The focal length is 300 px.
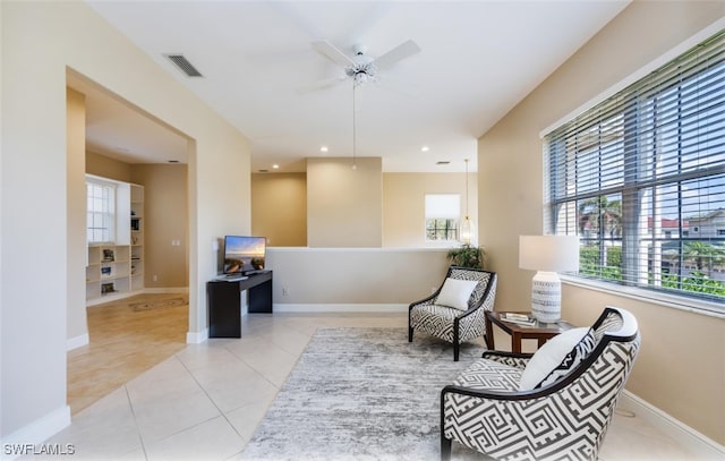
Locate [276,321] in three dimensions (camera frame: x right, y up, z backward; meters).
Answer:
(-1.28, -1.36, -4.51)

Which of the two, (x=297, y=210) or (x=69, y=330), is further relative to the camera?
(x=297, y=210)

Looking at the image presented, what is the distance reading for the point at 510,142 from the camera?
3912 millimetres

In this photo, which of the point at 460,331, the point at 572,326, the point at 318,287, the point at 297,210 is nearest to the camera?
the point at 572,326

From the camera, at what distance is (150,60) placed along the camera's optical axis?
2752 millimetres

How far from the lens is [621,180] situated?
7.50ft

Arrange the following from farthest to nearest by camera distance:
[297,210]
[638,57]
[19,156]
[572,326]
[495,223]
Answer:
[297,210] → [495,223] → [572,326] → [638,57] → [19,156]

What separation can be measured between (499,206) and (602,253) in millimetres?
1838

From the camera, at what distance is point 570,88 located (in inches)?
107

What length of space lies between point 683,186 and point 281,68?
3.19 m

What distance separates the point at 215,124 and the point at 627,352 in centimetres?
452

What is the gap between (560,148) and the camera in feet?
9.87

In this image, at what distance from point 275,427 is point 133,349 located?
2443mm

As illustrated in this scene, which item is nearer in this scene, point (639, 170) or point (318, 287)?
point (639, 170)

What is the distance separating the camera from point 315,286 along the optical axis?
203 inches

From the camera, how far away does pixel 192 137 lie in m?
3.49

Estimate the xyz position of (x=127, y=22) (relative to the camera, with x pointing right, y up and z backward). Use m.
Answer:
(-1.79, 1.59, -2.29)

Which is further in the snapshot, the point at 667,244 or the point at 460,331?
the point at 460,331

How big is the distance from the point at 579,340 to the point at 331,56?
97.6 inches

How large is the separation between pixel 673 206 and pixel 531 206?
5.09ft

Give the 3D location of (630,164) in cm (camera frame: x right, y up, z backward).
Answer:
(196, 48, -220)

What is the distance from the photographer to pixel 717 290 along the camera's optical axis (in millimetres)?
1662

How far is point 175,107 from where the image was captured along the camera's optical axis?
3141 mm
